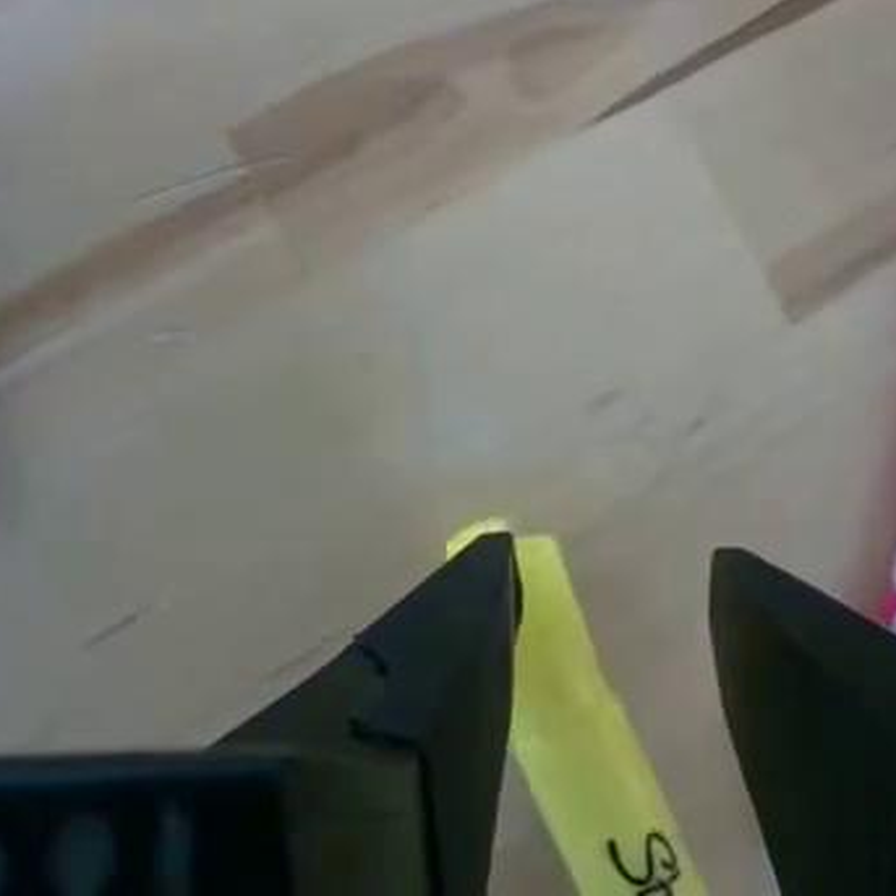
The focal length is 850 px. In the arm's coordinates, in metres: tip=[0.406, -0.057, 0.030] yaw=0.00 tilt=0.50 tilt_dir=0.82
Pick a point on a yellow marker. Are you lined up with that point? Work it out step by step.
Yellow marker: pixel (581, 717)
Where the gripper would land: (575, 566)
Error right in the picture: about -0.003 m
Error up in the picture: about -0.019 m
Picture right, in the arm's axes = (cos(yaw), sin(yaw)) = (cos(0.00), sin(0.00)) = (1.000, 0.000)
Picture up, in the arm's axes = (-sin(yaw), cos(yaw)) = (0.000, 1.000)
Move = error right * picture right + error up * picture up = -0.003 * (1.000, 0.000) + (-0.019) * (0.000, 1.000) = (-0.003, -0.019) m
Target = tip + move = (0.406, -0.057) + (-0.003, -0.019) = (0.403, -0.076) m
Length of the move = sqrt((-0.003)^2 + (-0.019)^2) = 0.019 m
Lined up (within 0.02 m)? 0.019 < 0.02, so yes
